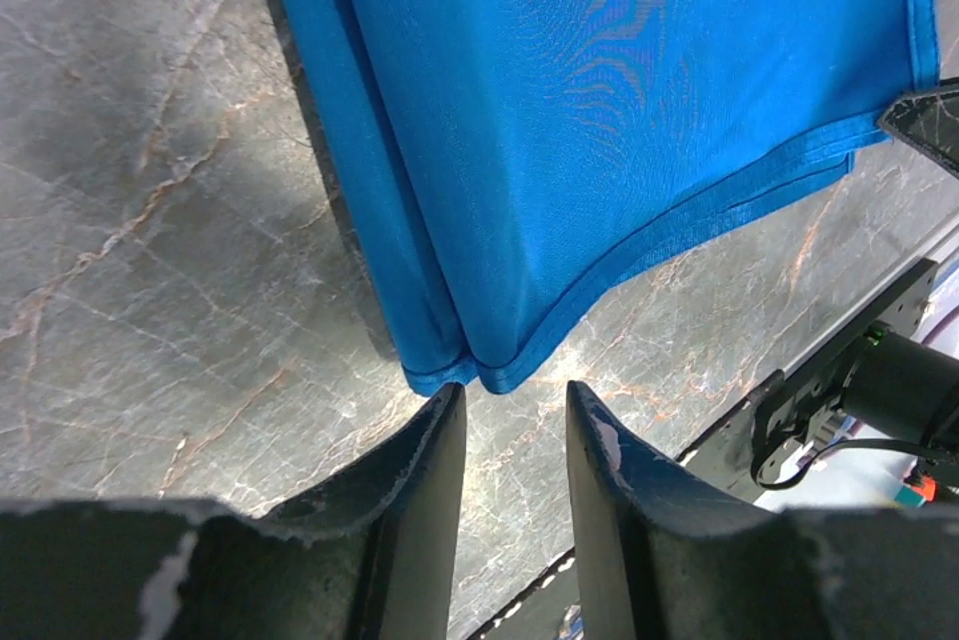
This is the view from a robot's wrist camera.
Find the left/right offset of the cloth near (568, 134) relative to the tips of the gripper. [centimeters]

Just about 1.6 cm to the right.

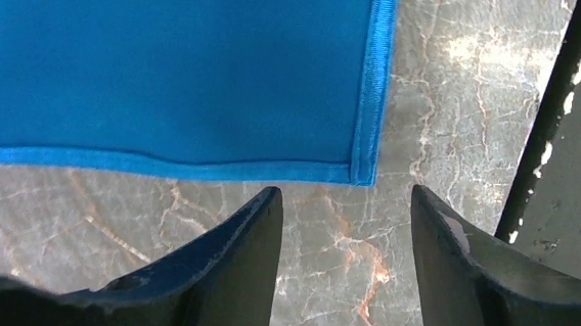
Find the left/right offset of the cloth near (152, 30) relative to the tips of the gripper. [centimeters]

Just about 6.1 cm to the left.

